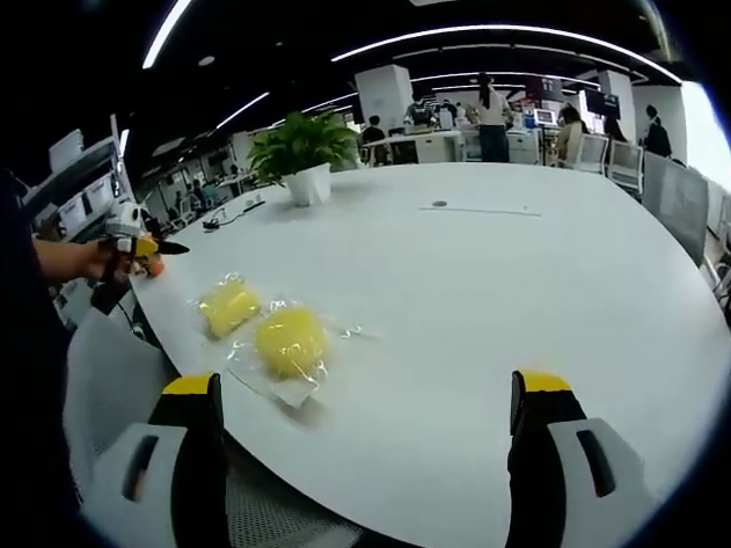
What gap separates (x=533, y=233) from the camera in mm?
370

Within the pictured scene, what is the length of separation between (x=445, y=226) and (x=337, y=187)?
2.061ft

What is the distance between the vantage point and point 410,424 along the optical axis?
0.177 m

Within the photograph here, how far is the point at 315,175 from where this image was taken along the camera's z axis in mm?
745

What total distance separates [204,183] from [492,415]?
22.209 feet

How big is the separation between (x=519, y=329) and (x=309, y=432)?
238 millimetres

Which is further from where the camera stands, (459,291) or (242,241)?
(242,241)

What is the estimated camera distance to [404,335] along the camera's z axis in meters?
0.263

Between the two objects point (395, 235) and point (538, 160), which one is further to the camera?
point (538, 160)

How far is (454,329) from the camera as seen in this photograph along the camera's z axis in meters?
0.252

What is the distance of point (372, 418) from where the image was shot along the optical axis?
0.189 metres

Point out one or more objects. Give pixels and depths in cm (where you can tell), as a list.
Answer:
- grey chair (110,389)
- squarer block (228,306): 32.3 cm
- potted plant (307,187): 75.7 cm
- rounder block (290,341): 23.5 cm

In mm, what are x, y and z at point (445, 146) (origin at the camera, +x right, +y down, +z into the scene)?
(1037, -1651, 2738)

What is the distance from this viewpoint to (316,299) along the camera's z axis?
0.355 meters

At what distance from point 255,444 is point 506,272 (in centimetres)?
37.2

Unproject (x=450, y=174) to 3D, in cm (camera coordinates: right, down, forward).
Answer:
(30.8, -36.2, 79.9)

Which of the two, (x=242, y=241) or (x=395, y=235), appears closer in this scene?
(x=395, y=235)

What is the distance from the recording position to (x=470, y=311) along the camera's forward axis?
268 millimetres
